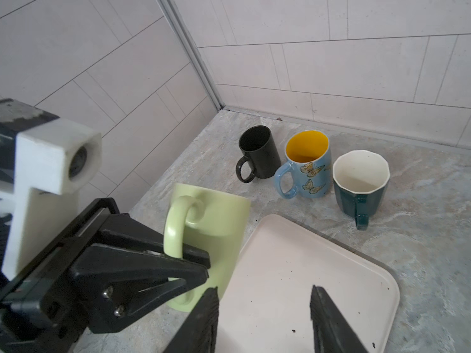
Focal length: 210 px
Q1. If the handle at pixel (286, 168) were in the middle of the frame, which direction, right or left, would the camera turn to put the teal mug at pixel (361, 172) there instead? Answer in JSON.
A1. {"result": "right"}

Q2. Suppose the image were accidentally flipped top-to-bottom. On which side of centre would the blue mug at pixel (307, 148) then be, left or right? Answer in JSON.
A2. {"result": "right"}

